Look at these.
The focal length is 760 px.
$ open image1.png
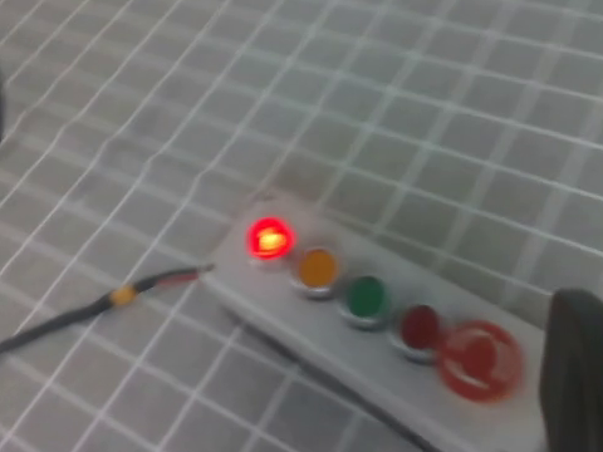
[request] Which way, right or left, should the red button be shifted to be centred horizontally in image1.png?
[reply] left
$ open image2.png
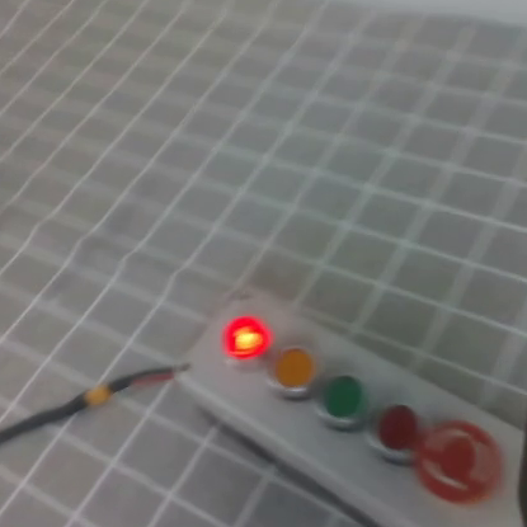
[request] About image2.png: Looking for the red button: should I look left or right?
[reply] right
